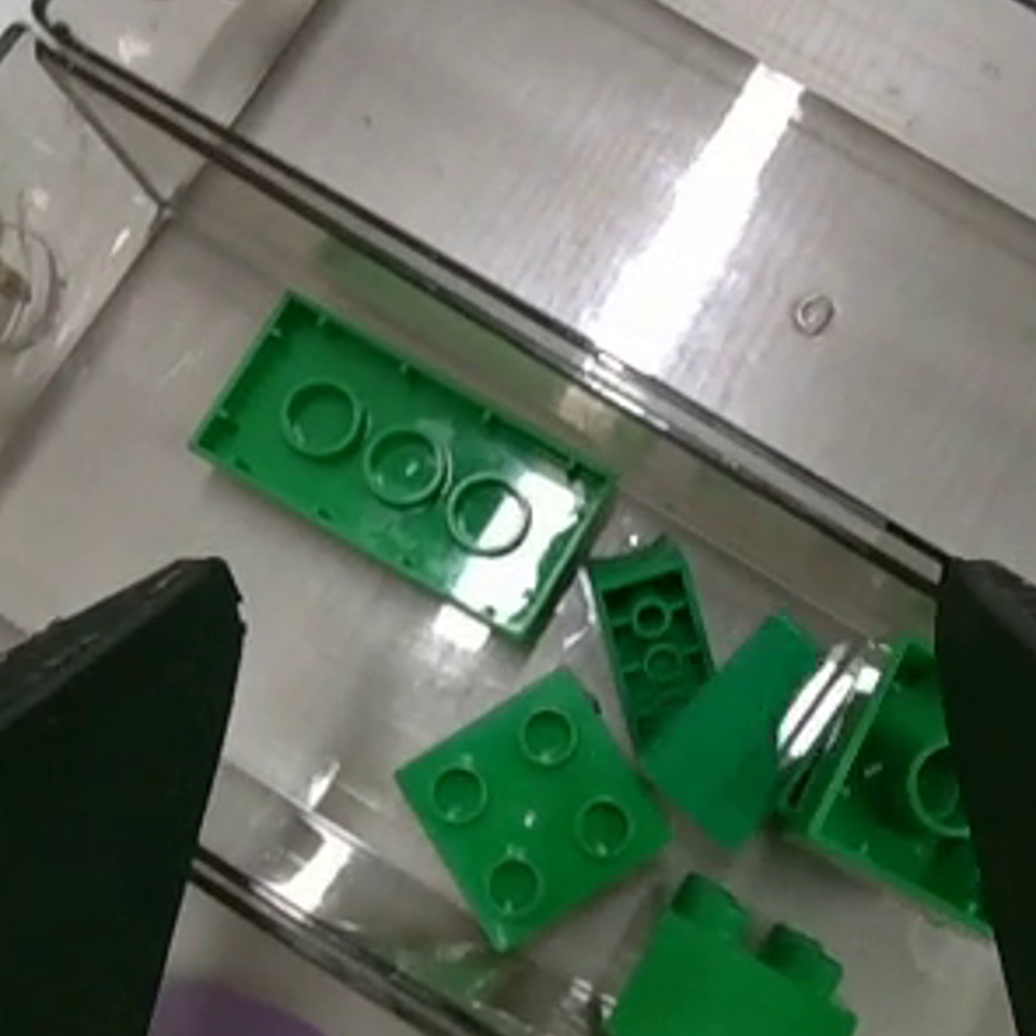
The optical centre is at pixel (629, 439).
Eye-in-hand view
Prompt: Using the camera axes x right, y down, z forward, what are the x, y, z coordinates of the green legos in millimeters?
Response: -11, 53, 209

